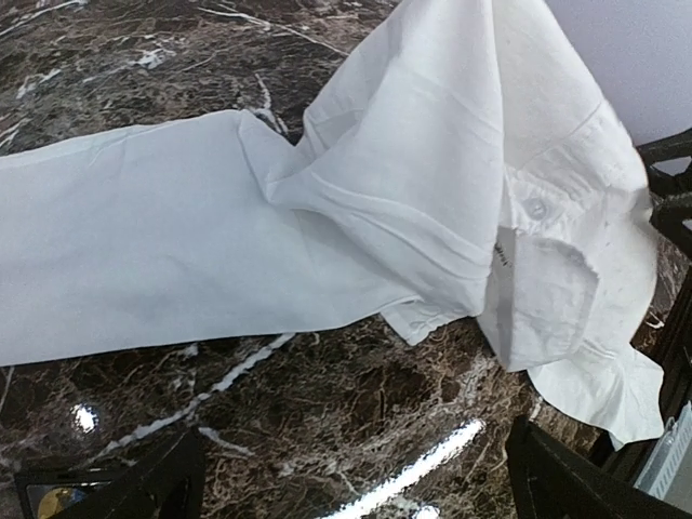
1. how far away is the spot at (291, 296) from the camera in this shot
about 20.0 centimetres
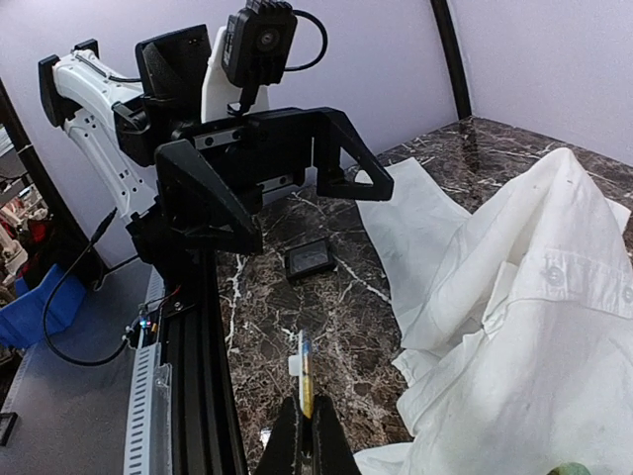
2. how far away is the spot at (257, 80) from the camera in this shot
about 19.3 centimetres
